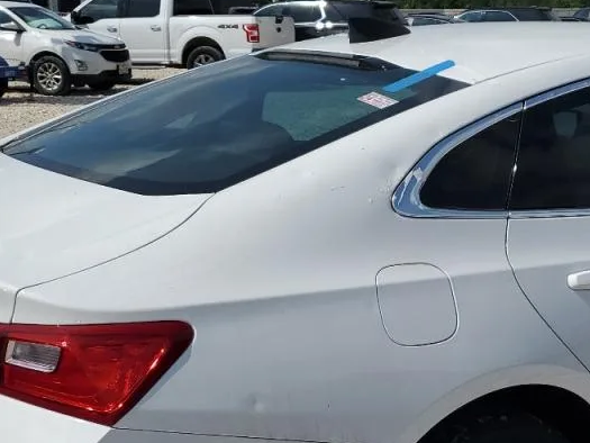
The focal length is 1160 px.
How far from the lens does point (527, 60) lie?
302 centimetres

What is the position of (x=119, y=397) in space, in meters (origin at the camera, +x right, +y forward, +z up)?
(-0.33, 2.22, -0.33)

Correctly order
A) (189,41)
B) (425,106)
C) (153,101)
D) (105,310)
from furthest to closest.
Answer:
(189,41) > (153,101) > (425,106) > (105,310)

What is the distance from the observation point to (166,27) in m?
24.1

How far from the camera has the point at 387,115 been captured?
2.78 m

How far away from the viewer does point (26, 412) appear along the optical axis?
227 centimetres

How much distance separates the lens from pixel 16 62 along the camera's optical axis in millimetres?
21052

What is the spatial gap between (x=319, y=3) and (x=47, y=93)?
6.45 m

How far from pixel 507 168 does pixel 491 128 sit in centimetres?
10

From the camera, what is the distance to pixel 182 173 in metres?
2.74

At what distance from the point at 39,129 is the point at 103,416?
1585 mm

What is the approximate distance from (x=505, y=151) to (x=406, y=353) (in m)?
0.65

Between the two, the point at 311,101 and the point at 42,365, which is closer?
the point at 42,365

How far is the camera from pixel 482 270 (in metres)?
2.59

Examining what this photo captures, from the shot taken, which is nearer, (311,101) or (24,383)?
(24,383)

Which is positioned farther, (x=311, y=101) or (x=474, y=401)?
(x=311, y=101)

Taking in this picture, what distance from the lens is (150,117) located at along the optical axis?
331 centimetres

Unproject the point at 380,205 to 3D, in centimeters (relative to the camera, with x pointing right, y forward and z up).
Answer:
(19, 257, 4)

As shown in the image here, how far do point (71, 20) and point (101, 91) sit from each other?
3297 millimetres

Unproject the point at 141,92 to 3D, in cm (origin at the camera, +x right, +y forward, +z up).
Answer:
(-47, 373, 40)

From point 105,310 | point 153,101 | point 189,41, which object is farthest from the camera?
point 189,41

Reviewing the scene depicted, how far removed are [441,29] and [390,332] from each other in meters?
1.51

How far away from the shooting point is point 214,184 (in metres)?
2.62
